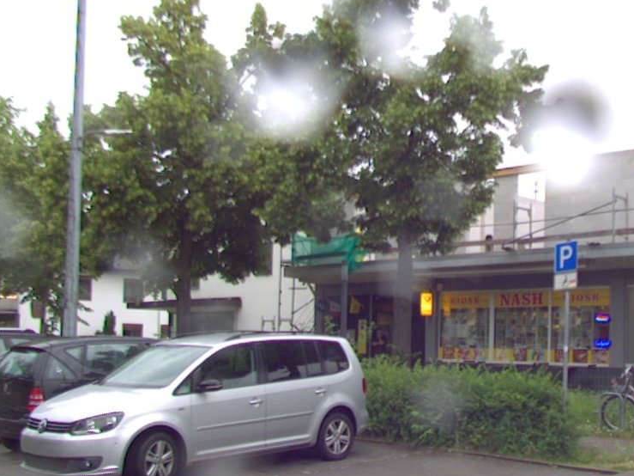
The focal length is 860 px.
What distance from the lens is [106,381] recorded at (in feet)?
34.6

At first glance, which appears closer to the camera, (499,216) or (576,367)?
(576,367)

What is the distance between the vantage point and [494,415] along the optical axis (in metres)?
11.4

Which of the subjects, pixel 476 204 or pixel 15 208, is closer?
pixel 476 204

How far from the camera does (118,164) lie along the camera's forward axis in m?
23.0

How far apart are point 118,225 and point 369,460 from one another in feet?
44.8

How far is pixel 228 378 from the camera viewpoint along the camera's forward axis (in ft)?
36.6

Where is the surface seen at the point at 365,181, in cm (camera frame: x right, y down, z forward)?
(125, -135, 2155)

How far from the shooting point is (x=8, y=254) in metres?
32.4

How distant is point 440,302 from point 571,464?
1610 cm

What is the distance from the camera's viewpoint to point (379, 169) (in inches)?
710

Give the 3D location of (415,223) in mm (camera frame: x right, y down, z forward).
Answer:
(2005, -281, 17268)

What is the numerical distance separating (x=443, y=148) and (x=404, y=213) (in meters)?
1.48

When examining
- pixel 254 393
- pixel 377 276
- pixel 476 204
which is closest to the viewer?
pixel 254 393

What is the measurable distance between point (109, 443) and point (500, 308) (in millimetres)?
17256

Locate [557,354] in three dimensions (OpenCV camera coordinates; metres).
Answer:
(6.65, 3.09, 22.91)

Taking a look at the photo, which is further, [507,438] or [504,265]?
[504,265]

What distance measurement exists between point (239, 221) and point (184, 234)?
5.33 ft

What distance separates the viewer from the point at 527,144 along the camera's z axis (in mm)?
19142

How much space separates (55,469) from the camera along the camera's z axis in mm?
9243

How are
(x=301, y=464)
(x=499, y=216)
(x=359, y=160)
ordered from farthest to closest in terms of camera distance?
(x=499, y=216) > (x=359, y=160) > (x=301, y=464)

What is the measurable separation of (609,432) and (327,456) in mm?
4975

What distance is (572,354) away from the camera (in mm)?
22585
